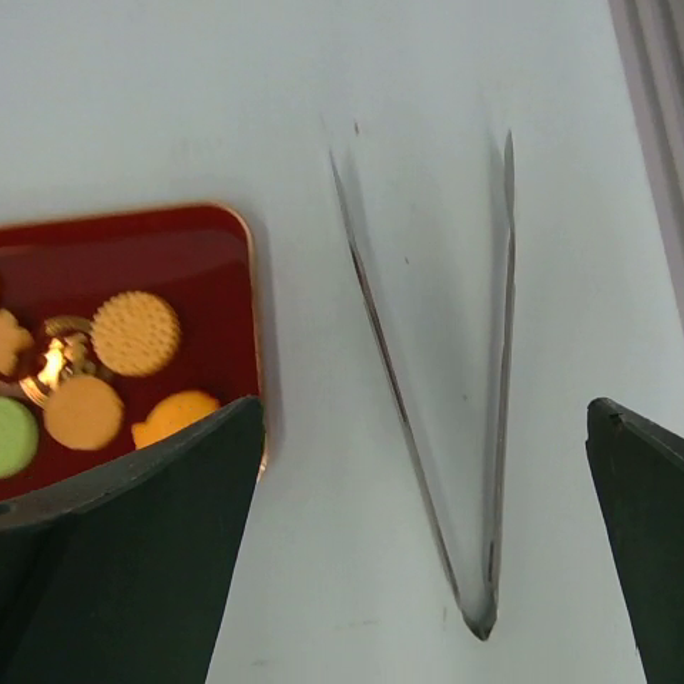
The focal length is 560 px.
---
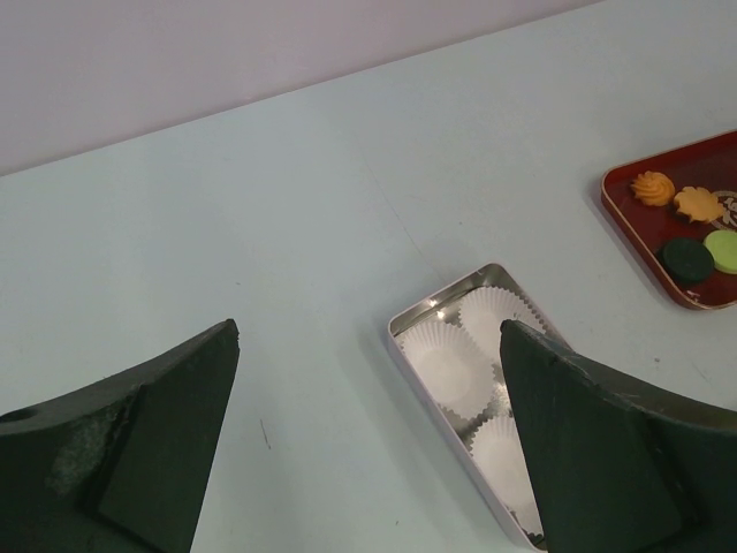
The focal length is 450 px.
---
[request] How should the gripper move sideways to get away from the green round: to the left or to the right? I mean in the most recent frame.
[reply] Left
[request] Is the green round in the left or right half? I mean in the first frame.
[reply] Left
